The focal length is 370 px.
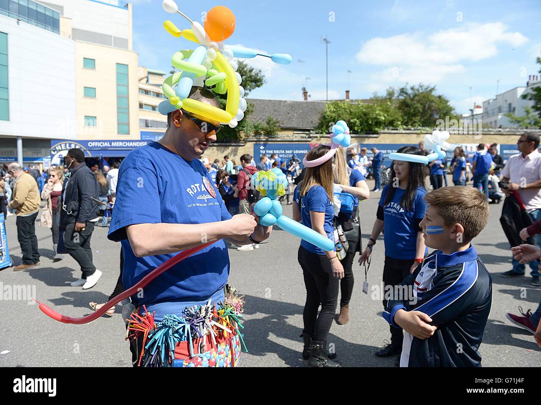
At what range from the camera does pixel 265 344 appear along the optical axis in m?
3.74

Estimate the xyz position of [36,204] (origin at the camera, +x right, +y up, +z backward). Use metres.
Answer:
(-4.23, -0.03, -6.73)

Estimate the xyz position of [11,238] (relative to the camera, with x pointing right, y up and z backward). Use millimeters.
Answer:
(-6684, -932, -9591)

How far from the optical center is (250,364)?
10.9 ft

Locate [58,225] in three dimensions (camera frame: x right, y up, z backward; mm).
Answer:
(-4048, -446, -7093)

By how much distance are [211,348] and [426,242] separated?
1.28 meters

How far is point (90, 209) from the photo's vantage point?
558 centimetres

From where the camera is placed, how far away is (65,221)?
18.5ft

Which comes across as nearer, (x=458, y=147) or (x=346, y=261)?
(x=346, y=261)

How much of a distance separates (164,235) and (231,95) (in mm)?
723

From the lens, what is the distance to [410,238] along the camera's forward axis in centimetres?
329

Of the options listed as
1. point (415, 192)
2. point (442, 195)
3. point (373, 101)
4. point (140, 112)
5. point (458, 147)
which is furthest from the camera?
point (140, 112)

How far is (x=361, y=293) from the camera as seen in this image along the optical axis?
5.09 meters

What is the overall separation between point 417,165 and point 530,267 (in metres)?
3.56

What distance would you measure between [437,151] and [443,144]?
14.3 inches

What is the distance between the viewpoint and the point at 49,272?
21.0ft

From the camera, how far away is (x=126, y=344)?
12.5 ft

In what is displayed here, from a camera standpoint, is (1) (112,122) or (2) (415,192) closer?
(2) (415,192)

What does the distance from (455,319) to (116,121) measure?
44.0 m

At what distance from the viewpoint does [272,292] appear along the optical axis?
5188 mm

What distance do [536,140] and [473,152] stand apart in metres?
24.3

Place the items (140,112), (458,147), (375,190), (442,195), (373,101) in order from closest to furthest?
(442,195), (458,147), (375,190), (373,101), (140,112)

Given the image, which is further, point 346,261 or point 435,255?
point 346,261
